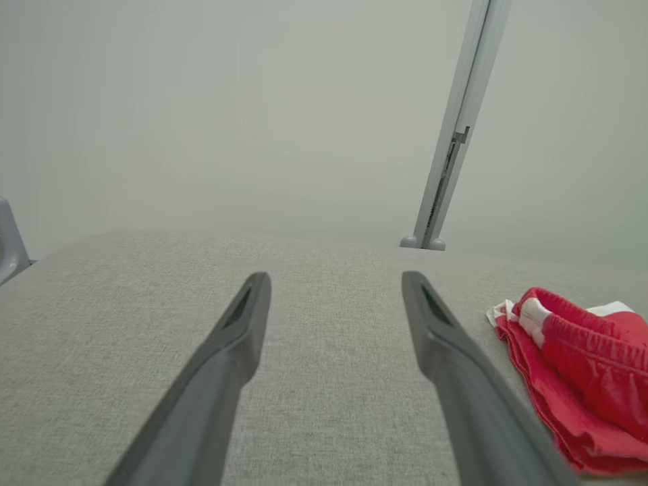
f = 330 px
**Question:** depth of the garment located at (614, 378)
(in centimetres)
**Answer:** about 19.0 centimetres

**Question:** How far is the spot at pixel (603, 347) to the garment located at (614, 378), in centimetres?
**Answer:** about 1.9 centimetres

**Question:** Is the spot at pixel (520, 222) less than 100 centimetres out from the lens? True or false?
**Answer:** true

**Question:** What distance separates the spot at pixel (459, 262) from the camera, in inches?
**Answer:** about 16.4 inches

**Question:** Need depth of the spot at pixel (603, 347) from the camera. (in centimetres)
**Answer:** about 19.8 centimetres

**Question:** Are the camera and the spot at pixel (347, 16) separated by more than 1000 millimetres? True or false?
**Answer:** false

